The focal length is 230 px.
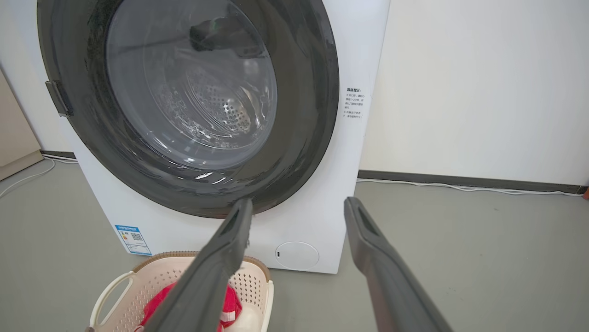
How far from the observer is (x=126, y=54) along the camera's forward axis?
0.364 meters

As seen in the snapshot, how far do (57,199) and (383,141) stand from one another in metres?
1.327

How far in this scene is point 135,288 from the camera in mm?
433

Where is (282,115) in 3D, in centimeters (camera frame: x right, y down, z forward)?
(-1.8, -7.8, 34.4)

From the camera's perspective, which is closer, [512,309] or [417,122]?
[512,309]

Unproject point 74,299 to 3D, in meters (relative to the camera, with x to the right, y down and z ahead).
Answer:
(-0.553, 0.332, 0.530)

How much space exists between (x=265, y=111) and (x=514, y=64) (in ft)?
2.505

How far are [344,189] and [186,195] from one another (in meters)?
0.317

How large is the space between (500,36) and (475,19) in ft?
0.302

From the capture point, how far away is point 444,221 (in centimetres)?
73.1

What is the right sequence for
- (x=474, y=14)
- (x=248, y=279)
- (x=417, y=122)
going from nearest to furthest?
(x=248, y=279) → (x=474, y=14) → (x=417, y=122)

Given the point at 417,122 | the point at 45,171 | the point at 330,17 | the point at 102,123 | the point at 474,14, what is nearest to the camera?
the point at 330,17

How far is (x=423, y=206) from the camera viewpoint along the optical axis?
0.799m

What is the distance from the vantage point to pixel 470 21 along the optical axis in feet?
1.924

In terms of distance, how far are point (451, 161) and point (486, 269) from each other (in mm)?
395

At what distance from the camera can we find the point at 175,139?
45.1 centimetres

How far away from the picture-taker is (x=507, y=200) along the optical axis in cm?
80.5

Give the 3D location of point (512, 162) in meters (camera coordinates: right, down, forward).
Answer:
(0.796, -0.017, 0.786)

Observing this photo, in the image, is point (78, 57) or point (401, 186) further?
point (401, 186)

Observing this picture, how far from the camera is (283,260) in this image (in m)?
0.557

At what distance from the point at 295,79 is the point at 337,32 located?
0.295ft

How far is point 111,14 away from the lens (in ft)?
1.044
